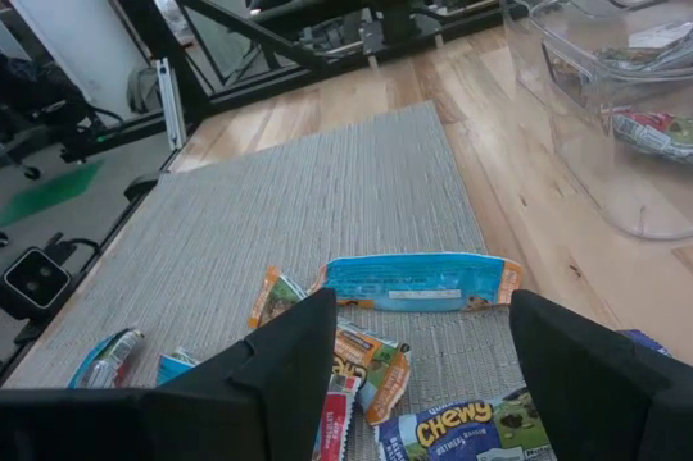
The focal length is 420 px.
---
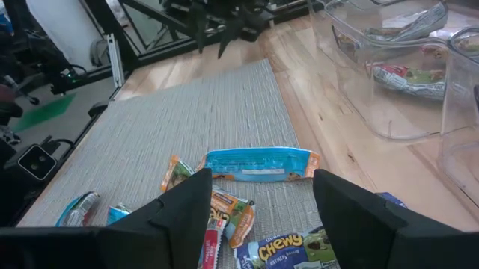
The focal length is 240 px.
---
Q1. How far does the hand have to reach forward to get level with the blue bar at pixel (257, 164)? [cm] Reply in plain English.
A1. Depth-wise, along the approach, the blue bar at pixel (257, 164) lies in front of the fingers by 13.6 cm.

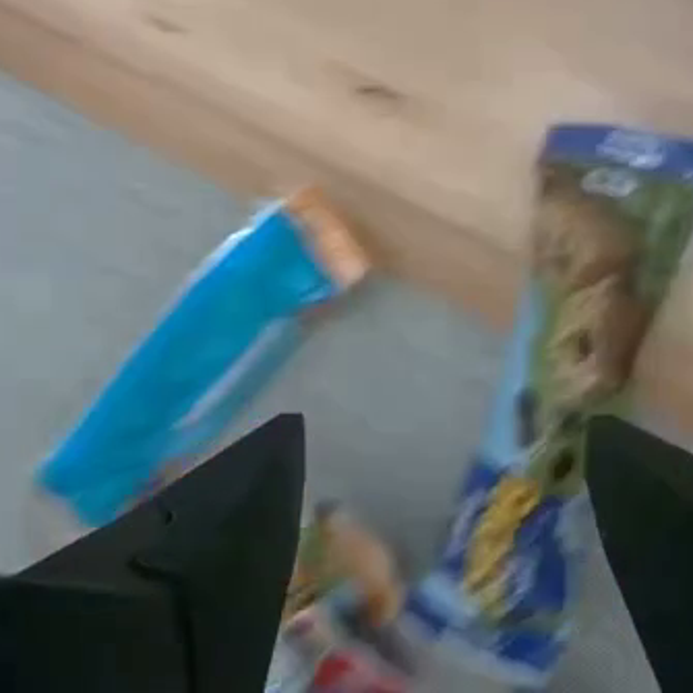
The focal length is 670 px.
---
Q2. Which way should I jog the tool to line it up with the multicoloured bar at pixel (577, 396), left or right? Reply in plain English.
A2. Measured against the claw, the multicoloured bar at pixel (577, 396) lies right.

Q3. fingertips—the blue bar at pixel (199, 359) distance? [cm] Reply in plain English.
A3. The gap from the gripper tips to the blue bar at pixel (199, 359) is around 10.4 cm.

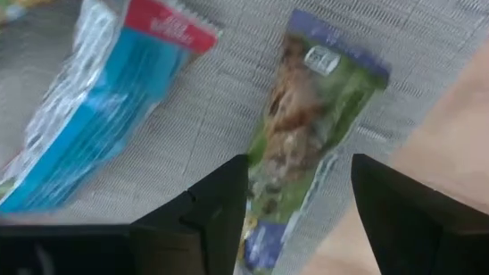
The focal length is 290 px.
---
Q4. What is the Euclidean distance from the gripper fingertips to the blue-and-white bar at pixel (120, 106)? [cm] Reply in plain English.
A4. The blue-and-white bar at pixel (120, 106) sits 7.2 cm from the gripper's fingertips.

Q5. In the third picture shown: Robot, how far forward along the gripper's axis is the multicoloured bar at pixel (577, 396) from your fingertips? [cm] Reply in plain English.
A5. Along where the gripper points, the separation between its tips and the multicoloured bar at pixel (577, 396) is 4.9 cm.

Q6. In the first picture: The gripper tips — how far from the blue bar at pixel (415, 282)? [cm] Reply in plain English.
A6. From the end effector fingertips to the blue bar at pixel (415, 282) it is 15.1 cm.

